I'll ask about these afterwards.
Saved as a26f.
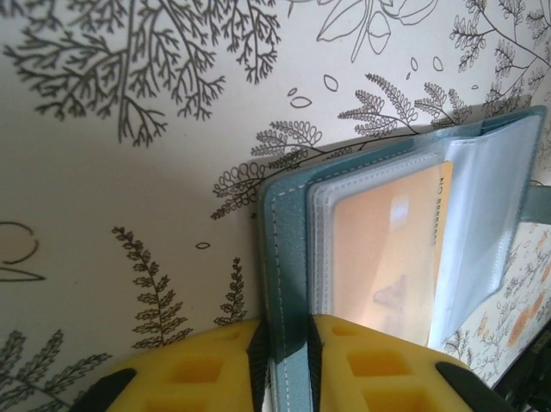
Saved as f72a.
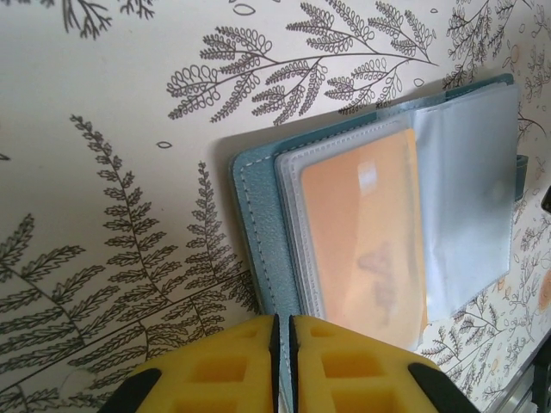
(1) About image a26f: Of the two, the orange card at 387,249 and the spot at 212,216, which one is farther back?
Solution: the orange card at 387,249
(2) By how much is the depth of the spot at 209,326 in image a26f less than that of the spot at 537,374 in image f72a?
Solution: 8.5 inches
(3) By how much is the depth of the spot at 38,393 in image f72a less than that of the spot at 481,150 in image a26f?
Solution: 2.2 inches
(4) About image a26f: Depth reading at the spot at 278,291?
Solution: 3.3 inches
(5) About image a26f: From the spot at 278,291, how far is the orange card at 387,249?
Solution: 1.6 inches
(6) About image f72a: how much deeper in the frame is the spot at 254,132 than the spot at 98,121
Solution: 0.9 inches
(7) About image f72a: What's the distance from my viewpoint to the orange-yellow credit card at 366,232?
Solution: 4.3 inches
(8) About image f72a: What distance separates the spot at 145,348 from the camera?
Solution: 3.3 inches
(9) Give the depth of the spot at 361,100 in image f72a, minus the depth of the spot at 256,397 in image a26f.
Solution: 1.3 inches
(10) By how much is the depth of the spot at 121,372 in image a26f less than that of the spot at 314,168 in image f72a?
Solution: 1.2 inches
